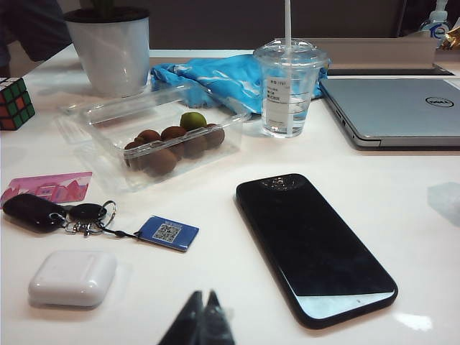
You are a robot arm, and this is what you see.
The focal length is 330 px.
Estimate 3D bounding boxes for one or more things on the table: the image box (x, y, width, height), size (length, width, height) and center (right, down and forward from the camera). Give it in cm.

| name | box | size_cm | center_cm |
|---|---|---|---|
| white earbuds case | [29, 251, 87, 56] | [5.2, 3.7, 2.1] | [-11.5, 8.1, 24.7] |

